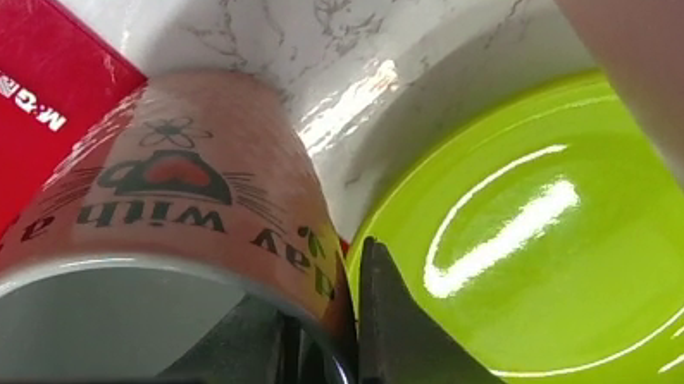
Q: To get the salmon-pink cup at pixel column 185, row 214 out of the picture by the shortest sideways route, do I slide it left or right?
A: left
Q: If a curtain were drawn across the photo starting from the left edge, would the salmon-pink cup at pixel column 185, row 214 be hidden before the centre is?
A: yes
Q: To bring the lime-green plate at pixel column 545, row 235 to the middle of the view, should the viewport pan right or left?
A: right
